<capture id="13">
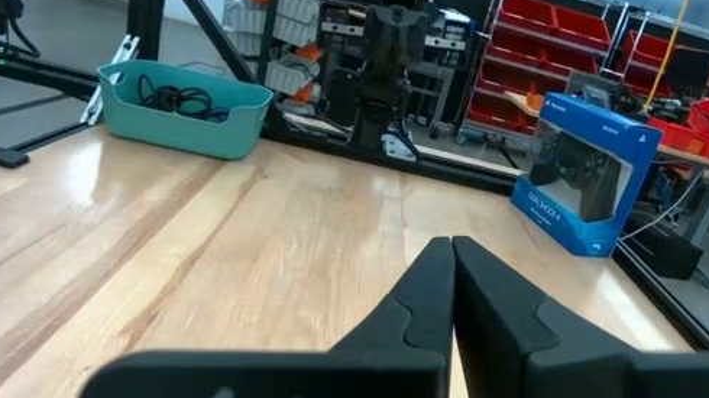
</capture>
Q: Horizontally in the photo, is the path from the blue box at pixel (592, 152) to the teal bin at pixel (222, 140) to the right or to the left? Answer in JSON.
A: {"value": "left"}
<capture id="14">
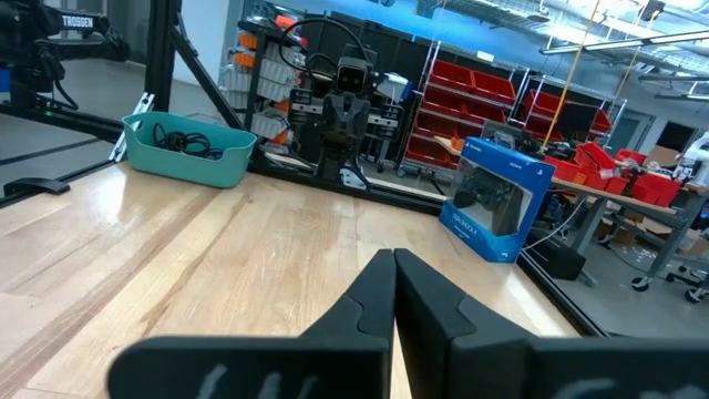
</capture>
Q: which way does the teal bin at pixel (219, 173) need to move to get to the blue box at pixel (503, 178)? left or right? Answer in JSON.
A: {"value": "right"}
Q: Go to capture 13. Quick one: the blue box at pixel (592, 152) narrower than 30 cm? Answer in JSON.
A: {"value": true}
